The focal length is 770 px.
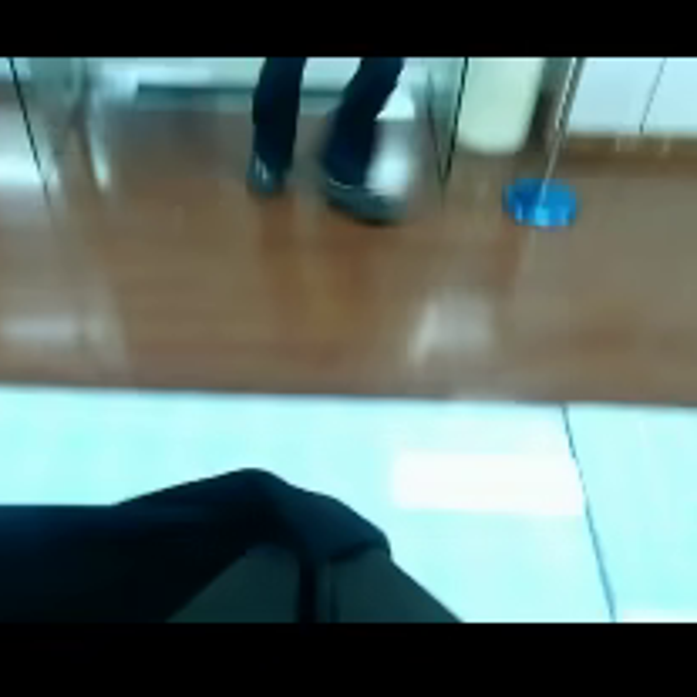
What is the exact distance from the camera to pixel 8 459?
848 millimetres

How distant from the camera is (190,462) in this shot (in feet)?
2.819

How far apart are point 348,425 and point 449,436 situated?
12.0 centimetres

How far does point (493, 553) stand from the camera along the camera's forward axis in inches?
31.59

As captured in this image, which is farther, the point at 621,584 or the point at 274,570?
the point at 621,584

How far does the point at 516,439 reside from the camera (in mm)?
920

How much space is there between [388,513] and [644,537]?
26.9cm

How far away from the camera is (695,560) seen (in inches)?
31.88

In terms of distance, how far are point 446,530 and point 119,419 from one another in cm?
39.9

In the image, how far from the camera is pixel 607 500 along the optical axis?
2.815ft

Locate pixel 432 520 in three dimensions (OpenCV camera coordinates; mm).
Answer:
(90, 185, 828)

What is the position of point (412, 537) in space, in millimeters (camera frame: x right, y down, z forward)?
(67, 199, 810)

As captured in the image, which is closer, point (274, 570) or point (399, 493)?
point (274, 570)

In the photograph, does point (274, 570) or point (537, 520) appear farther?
point (537, 520)

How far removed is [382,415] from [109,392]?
33.6 cm

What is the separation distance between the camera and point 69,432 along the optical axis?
0.880 metres

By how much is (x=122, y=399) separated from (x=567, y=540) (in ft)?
1.753

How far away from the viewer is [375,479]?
2.827 ft

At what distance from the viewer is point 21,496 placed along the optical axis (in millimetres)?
815

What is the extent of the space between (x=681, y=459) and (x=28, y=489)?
0.738 m

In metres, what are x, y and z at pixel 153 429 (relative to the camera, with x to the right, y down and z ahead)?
(-0.229, 0.095, 0.891)
